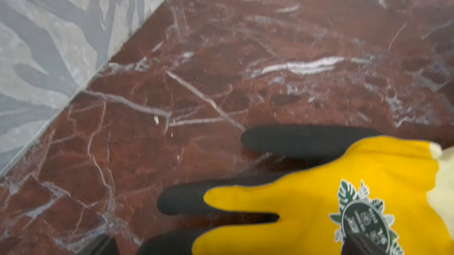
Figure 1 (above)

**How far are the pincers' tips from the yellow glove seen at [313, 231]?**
2.2 in.

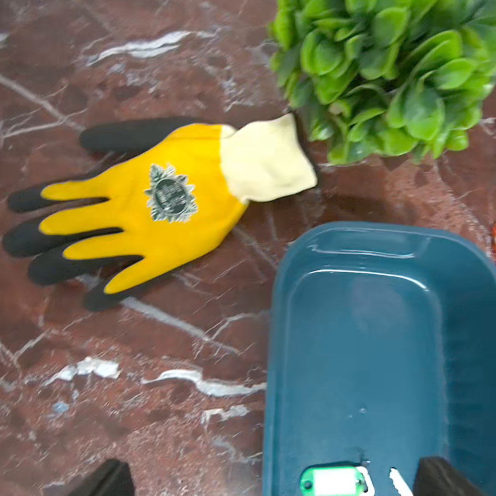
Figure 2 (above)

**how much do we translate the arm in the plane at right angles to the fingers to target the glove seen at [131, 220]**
Left: 4.3 in / up: 0.5 in.

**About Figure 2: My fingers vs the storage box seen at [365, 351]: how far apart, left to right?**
Right: 3.1 in.

